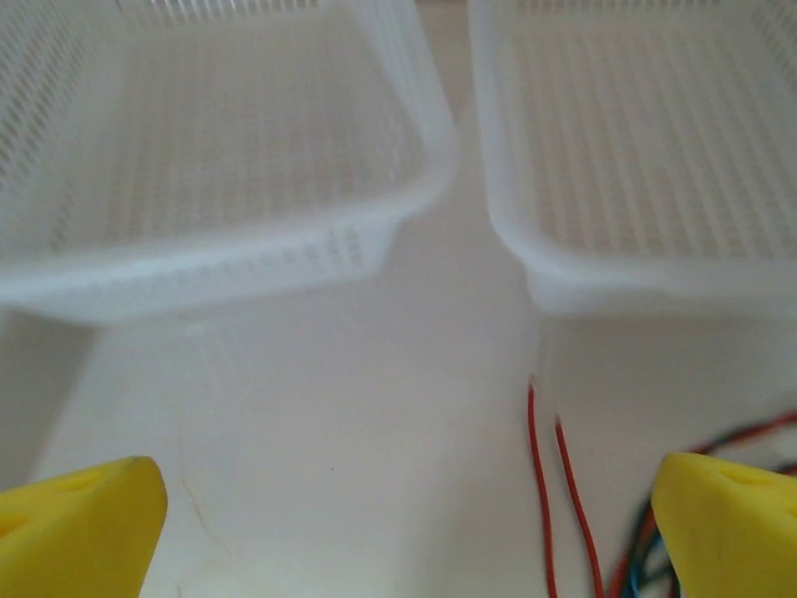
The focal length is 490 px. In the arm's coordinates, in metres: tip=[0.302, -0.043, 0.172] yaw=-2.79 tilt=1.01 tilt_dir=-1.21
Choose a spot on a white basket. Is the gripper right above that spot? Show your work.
White basket: pixel (203, 150)
Where the gripper would land: (414, 551)
Error right in the image ≈ -0.147 m
Error up in the image ≈ 0.258 m
Image right, in the arm's axes = (cos(yaw), sin(yaw)) = (cos(-2.79), sin(-2.79)) = (-0.939, -0.344)
Image up, in the arm's axes = (-sin(yaw), cos(yaw)) = (0.344, -0.939)
Move = error right × image right + error up × image up = -0.147 × (-0.939, -0.344) + 0.258 × (0.344, -0.939) = (0.227, -0.192) m
Goal = tip + move = (0.302, -0.043) + (0.227, -0.192) = (0.529, -0.235) m
Distance to move = √(0.227² + (-0.192)²) = 0.297 m
Lined up (within 0.02 m)? 0.297 ≥ 0.02, so no
